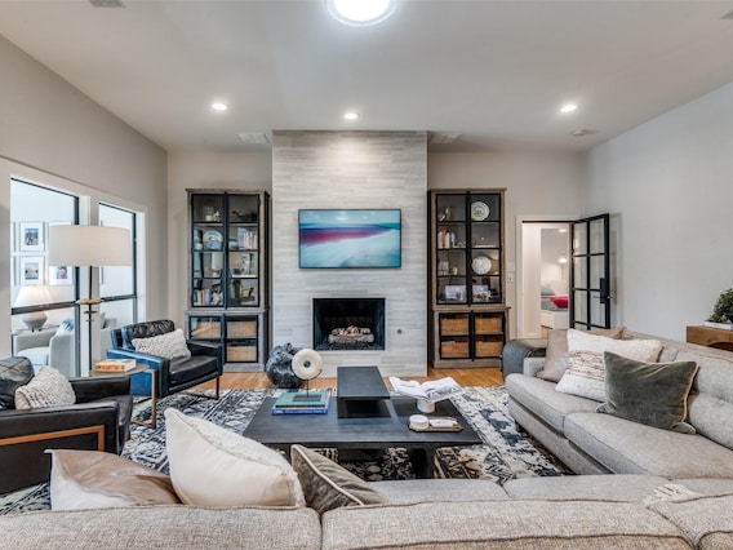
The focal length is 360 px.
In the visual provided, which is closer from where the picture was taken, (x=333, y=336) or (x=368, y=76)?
(x=368, y=76)

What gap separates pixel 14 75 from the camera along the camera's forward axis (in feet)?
7.98

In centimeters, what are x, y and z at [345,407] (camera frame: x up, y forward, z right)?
(-82, 224, -14)

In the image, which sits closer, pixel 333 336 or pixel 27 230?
pixel 27 230

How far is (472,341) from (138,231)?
442cm

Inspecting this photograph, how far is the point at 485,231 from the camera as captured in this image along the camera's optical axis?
506 cm

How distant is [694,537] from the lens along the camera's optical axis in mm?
713

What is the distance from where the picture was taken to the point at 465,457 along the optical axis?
7.81 ft

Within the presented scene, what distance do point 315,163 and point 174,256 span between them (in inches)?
94.8

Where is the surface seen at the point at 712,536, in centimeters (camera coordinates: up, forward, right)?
(-49, 71, 64)

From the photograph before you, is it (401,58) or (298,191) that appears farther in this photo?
(298,191)

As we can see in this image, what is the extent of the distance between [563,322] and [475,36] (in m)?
6.47

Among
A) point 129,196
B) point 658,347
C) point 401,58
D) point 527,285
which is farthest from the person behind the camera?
point 527,285

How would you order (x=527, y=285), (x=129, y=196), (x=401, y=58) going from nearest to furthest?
(x=401, y=58) → (x=129, y=196) → (x=527, y=285)

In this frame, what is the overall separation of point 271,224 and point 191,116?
1481 millimetres

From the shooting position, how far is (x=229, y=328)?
445 centimetres

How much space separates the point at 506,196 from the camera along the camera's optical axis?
17.3 feet

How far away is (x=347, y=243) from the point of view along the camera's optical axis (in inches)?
169

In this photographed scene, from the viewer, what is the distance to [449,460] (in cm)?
234

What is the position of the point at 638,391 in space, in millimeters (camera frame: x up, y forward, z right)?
(-619, 1990, 1430)

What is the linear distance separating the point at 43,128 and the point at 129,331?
1.75 meters

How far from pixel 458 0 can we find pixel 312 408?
8.51 ft

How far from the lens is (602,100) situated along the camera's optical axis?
362 cm
